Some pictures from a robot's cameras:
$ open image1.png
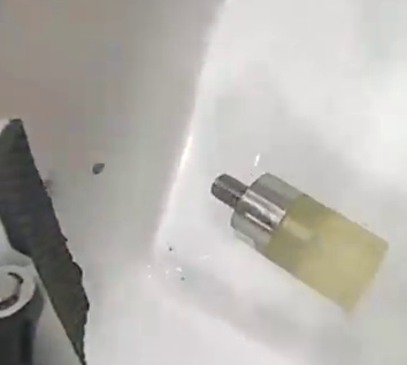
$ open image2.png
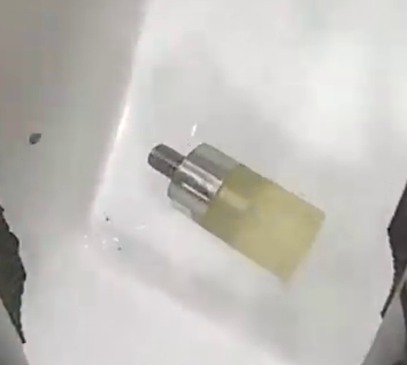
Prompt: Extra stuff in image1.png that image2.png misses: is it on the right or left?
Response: left

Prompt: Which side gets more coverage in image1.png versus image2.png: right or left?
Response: left

